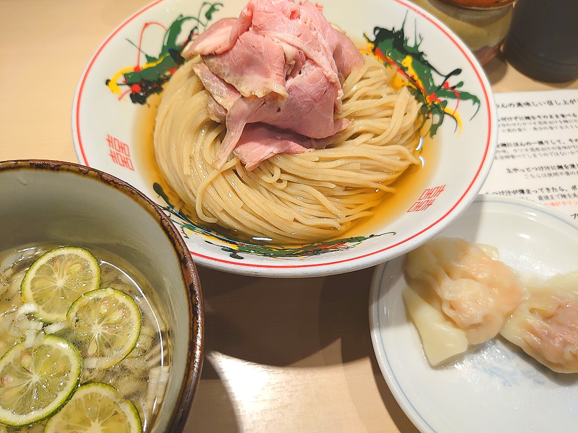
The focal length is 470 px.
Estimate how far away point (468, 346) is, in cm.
27.3
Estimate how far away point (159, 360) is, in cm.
20.1
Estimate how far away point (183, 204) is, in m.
0.299
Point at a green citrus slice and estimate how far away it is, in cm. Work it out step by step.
Location: (104, 326)
Opposite edges: (99, 367), (108, 288)
Apparent span = sqrt((108 - 99)^2 + (367 - 288)^2) = 80 px
Real span: about 3.5 cm
Depth = focal length * real span / apparent span = 470 * 3.5 / 80 = 20.6 cm
